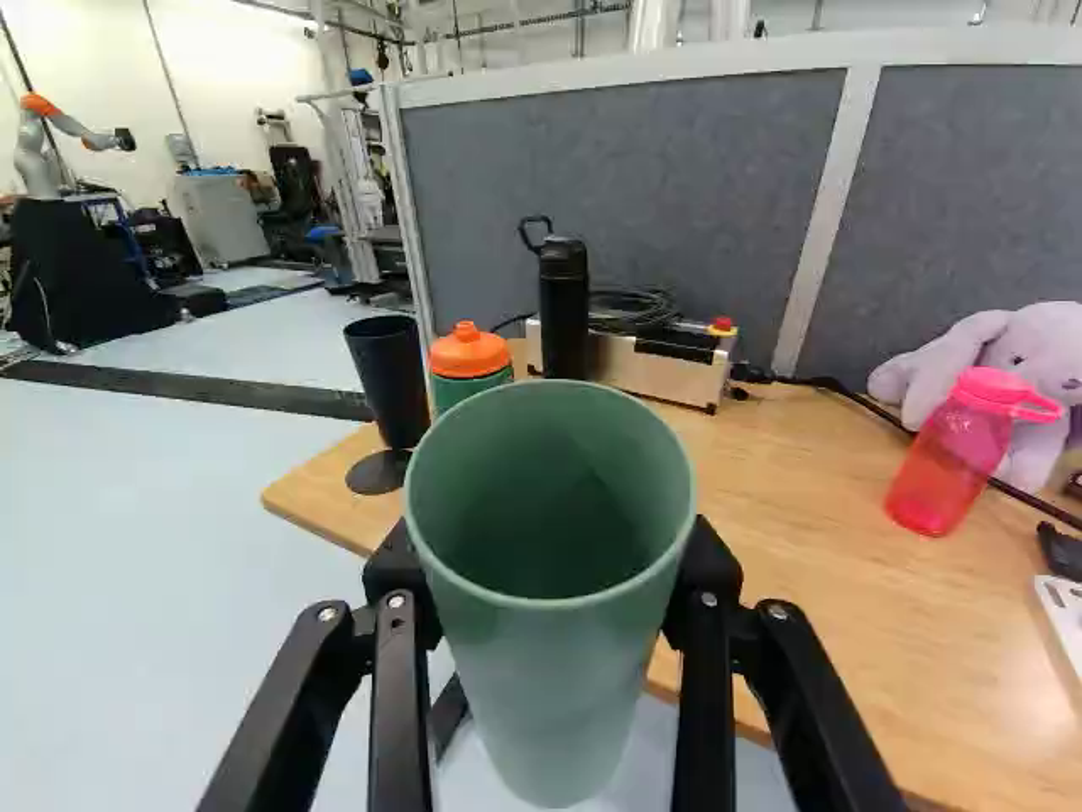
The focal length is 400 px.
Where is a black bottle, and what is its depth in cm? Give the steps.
Position in the image: (563, 305)
Edge pixels: (540, 307), (589, 307)
Size in the image = 589 - 540 = 49 px
Actual size: about 6.8 cm
Depth = focal length * actual size / size in the image = 400 * 6.8 / 49 = 55.5 cm
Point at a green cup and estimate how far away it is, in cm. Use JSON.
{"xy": [548, 669], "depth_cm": 9.1}
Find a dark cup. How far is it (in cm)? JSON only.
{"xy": [393, 381], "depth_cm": 46.9}
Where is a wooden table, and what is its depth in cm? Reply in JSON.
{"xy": [812, 560], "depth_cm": 38.7}
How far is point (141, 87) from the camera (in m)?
3.84
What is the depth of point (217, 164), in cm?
471.9
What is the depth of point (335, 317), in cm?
321.4
